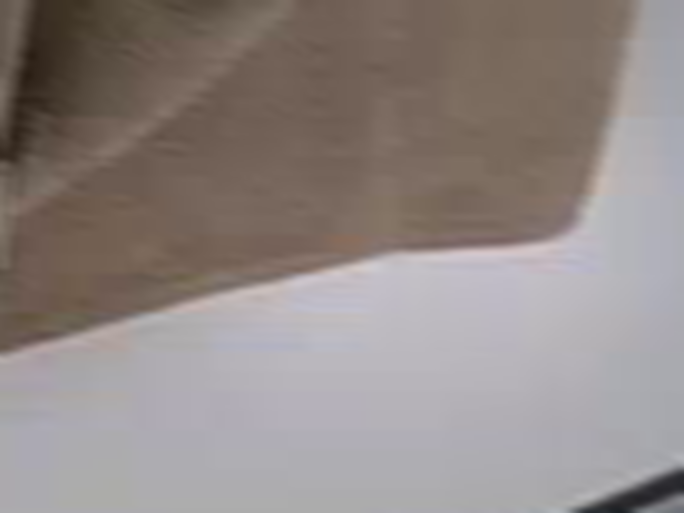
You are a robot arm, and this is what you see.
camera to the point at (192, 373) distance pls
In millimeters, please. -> Approximately 412 millimeters.
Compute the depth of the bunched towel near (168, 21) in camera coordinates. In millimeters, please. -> Approximately 267 millimeters.
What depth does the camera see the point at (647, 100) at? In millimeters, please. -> Approximately 456 millimeters.
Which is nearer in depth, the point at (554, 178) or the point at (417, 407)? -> The point at (554, 178).
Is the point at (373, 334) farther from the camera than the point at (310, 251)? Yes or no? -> Yes.
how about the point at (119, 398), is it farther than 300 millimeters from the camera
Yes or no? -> Yes.
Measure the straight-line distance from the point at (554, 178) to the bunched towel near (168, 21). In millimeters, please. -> Approximately 180 millimeters.
